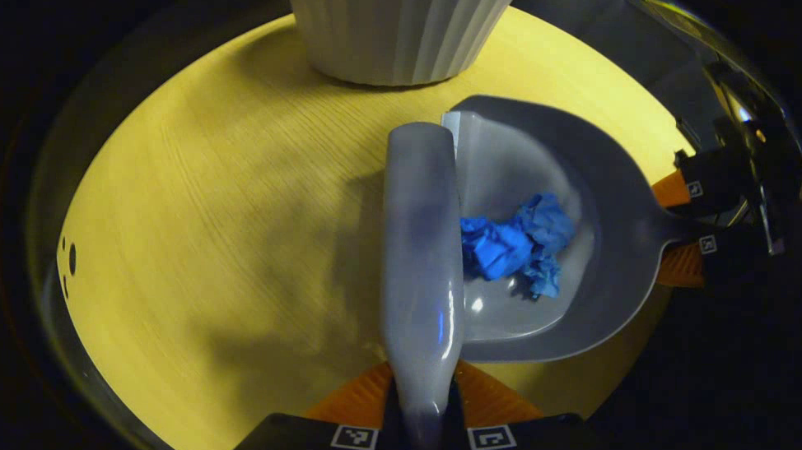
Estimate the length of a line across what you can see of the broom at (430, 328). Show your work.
True span ≈ 3.6 cm
Edge pixels: (382, 330), (462, 327)
Apparent span = √((462 − 382)² + (330 − 327)²) = 80 px
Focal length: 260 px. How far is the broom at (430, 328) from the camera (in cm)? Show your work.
Depth = focal length × true span ÷ apparent span = 260 × 3.6 ÷ 80 = 11.7 cm
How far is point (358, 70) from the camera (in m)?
0.17
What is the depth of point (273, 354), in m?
0.16
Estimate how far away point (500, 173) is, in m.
0.19
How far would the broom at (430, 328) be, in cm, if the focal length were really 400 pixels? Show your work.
Depth = focal length × true span ÷ apparent span = 400 × 3.6 ÷ 80 = 18.0 cm
